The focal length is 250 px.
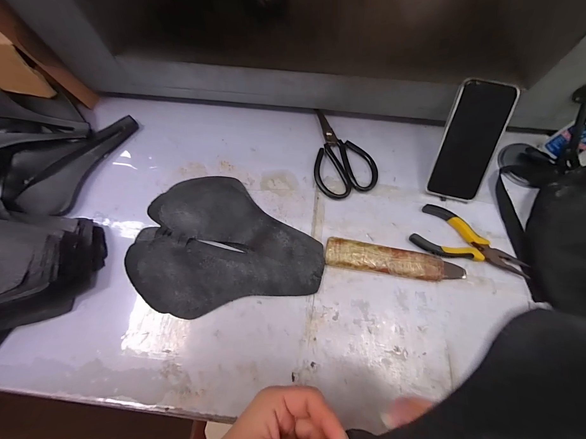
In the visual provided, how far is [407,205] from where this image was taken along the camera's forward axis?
396 millimetres

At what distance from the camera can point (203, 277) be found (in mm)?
348

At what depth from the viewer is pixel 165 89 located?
16.62 inches

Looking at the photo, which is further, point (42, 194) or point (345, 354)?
point (42, 194)

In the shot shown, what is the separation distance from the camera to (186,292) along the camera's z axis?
1.130 feet

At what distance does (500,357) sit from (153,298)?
36.9 centimetres

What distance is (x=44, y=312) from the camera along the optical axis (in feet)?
1.111

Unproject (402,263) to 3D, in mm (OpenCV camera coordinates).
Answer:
(151, 60, 348)

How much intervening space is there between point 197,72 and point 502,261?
532 millimetres

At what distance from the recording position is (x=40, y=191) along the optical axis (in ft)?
1.298

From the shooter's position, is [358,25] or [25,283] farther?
[358,25]

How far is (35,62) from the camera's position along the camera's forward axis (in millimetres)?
382

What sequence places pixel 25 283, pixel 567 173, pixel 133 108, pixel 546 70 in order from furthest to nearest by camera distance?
pixel 133 108 → pixel 567 173 → pixel 546 70 → pixel 25 283

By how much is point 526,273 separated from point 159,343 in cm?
50.7

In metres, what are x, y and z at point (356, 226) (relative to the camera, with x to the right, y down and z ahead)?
(0.096, 0.011, 0.385)

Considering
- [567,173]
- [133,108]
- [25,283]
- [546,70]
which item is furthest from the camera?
[133,108]

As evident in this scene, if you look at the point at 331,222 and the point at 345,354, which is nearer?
the point at 345,354

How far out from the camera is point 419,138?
0.433 meters

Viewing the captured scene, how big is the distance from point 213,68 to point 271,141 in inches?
5.66

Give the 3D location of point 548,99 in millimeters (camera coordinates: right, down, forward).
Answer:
(361, -169, 357)

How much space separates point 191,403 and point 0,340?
26.5 cm

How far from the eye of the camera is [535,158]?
412 mm

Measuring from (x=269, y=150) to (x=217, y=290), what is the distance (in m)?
0.244
